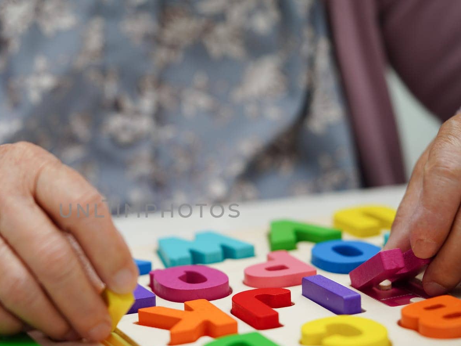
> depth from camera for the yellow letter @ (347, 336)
17.1 inches.
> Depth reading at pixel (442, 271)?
18.7 inches.
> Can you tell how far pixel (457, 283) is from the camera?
18.8 inches.
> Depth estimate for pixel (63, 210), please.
16.4 inches.
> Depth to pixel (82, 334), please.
16.8 inches.
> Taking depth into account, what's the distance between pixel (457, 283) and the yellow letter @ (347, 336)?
3.3 inches.
